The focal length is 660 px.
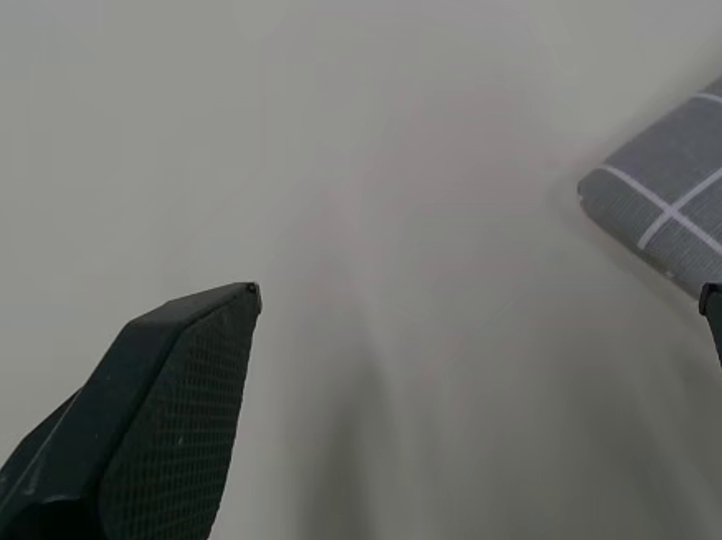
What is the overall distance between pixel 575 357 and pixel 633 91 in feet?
0.32

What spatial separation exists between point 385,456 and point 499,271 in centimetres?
5.4

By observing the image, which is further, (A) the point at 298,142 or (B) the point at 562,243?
(A) the point at 298,142

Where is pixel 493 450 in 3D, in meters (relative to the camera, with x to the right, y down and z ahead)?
(0.027, 0.037, 0.134)

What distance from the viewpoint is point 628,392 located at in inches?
5.32

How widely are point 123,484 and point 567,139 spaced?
0.16m

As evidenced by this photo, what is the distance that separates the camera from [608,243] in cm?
16.1

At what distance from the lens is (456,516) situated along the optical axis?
12.8 cm

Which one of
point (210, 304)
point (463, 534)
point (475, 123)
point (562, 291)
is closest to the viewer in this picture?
point (210, 304)

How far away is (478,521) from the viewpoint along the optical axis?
0.13 metres

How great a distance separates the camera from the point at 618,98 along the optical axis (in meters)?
0.19

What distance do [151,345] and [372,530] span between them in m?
0.07

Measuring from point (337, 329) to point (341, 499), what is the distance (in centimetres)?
4.0

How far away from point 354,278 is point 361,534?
0.06m

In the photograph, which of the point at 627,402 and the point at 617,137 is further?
the point at 617,137

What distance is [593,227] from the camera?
164 millimetres

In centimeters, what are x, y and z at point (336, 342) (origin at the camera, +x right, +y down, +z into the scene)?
(-0.6, 1.7, 15.4)

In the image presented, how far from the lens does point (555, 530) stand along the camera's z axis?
4.80 inches

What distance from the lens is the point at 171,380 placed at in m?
0.07

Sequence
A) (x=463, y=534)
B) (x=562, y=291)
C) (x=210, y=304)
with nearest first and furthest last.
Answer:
(x=210, y=304), (x=463, y=534), (x=562, y=291)

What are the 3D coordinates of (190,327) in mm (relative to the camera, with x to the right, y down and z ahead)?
(-20, 7, 79)

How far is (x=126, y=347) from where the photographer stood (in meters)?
0.07

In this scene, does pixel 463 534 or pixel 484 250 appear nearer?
pixel 463 534
